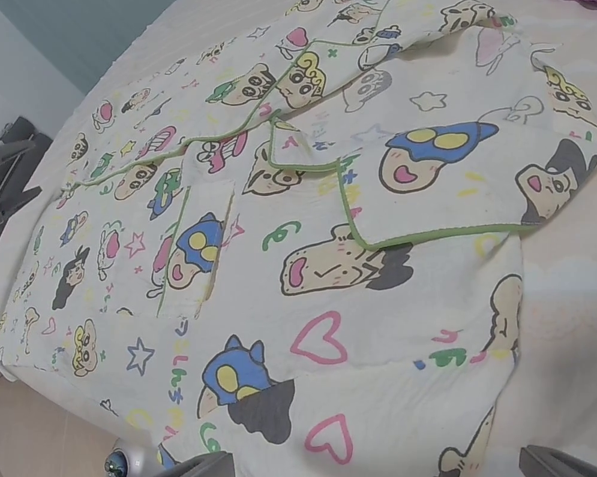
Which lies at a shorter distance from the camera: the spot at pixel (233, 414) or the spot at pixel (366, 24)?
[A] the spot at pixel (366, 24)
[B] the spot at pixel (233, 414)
B
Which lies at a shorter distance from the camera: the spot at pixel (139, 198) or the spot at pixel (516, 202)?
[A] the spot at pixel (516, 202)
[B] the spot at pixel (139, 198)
A
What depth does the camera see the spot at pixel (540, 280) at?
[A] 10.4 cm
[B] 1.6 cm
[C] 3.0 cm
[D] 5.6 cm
A
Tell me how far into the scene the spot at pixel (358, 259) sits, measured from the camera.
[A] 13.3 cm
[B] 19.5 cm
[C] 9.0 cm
A
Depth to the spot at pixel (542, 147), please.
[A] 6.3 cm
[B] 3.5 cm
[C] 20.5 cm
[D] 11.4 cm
D
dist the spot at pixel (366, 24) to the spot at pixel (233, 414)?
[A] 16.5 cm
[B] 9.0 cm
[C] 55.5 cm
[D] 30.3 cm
D
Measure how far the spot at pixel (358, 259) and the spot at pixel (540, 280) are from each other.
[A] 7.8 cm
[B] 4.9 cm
A
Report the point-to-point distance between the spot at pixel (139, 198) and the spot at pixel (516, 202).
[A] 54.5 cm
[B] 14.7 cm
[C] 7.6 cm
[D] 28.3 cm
D
